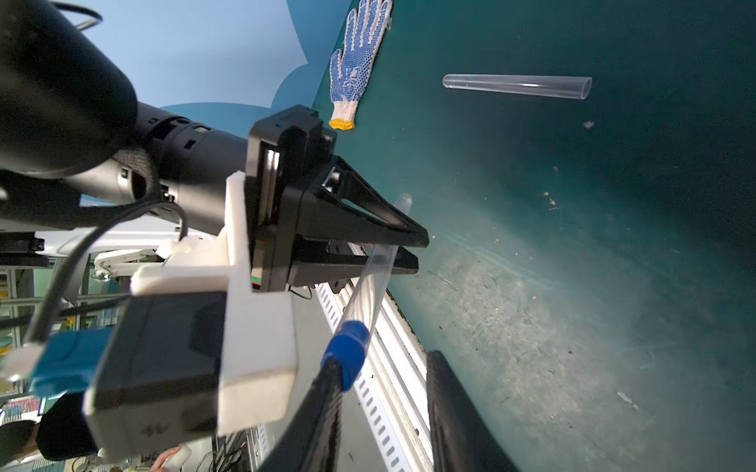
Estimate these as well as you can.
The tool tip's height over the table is 18.9 centimetres.
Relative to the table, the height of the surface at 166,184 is 24.9 centimetres.
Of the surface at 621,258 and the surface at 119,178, the surface at 621,258 is lower.
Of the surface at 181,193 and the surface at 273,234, the surface at 273,234 is lower.
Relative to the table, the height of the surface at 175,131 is 24.8 centimetres.
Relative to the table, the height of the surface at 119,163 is 26.8 centimetres.
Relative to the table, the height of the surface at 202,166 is 23.6 centimetres.
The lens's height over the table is 26.0 centimetres.
